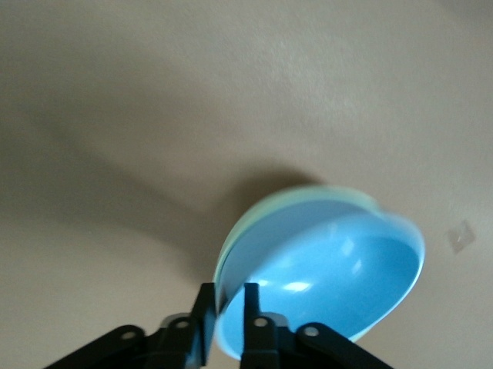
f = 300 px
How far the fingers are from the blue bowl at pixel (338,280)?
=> 11.4 cm
